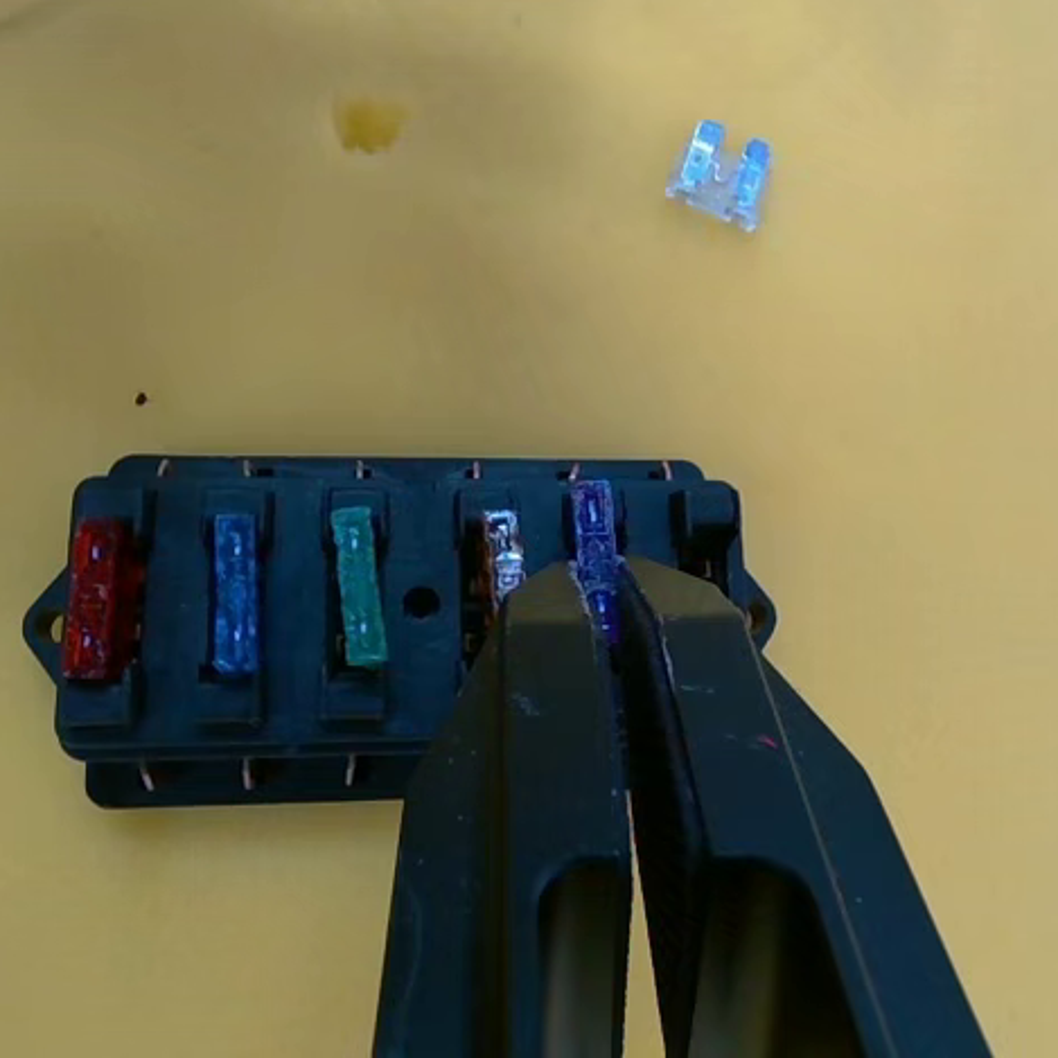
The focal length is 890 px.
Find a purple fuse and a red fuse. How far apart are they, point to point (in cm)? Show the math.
Purple fuse: pixel (594, 515), depth ≈ 11.9 cm
Red fuse: pixel (102, 551), depth ≈ 10.3 cm
Difference in the image plane ≈ 5.9 cm
Depth difference = 11.9 − 10.3 = 1.6 cm
Straight-line distance = √(difference in the image plane² + depth difference²) = √(5.9² + 1.6²) = 6.1 cm
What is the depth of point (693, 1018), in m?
0.065
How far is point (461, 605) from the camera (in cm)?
11.8
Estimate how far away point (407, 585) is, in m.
0.116
